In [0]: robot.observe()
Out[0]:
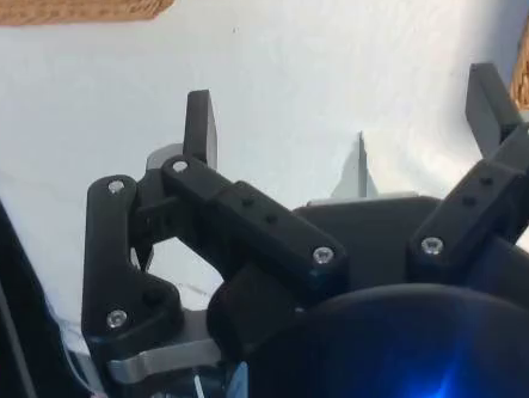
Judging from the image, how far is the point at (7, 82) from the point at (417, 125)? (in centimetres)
38.3

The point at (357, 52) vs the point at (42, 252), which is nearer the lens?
point at (357, 52)

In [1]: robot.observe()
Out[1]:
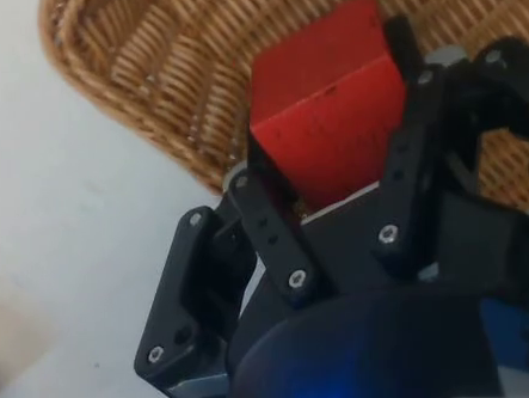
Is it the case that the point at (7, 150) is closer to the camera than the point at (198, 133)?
No.

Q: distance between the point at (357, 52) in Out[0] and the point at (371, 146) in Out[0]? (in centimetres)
11.3

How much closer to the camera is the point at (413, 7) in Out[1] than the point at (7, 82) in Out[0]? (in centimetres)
33.3

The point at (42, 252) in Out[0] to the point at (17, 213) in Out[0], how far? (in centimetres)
6.9

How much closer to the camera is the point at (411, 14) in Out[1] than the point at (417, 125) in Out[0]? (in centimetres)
36.7

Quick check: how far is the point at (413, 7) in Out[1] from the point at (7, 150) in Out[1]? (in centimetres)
23.0

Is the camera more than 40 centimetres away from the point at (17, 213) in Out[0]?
Yes.

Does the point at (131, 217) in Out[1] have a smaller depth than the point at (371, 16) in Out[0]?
Yes.

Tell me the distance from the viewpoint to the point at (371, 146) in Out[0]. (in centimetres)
71.6

